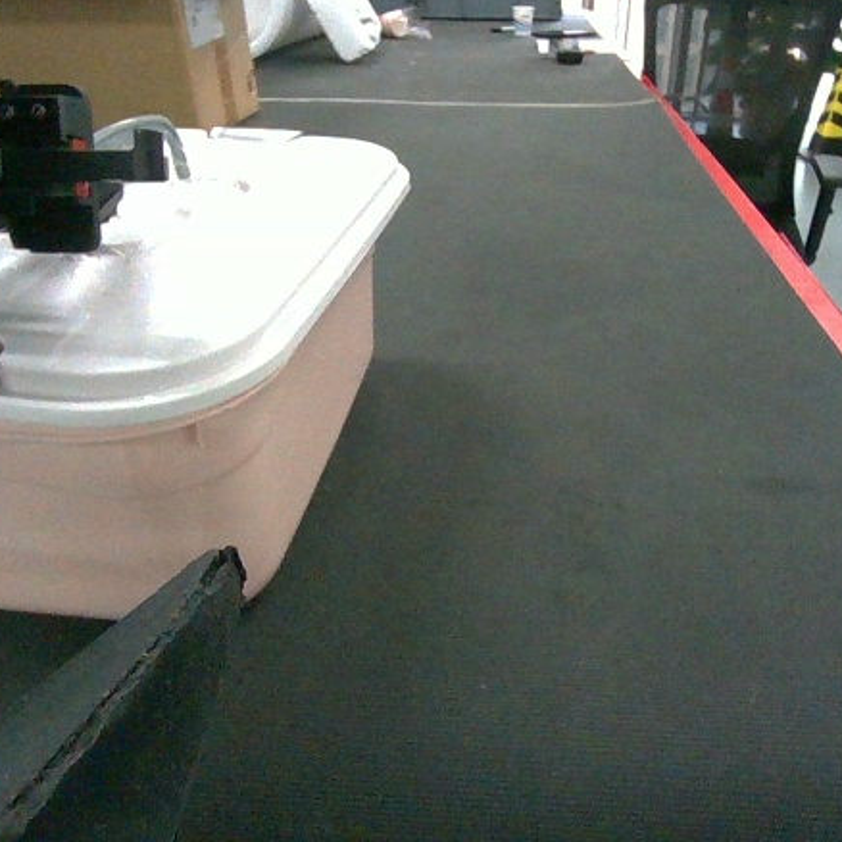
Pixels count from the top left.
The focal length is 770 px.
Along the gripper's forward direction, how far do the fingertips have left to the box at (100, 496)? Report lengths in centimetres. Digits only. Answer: 16.6
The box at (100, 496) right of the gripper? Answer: no
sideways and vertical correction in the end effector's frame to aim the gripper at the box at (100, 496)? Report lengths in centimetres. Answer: left by 16.1, down by 11.7
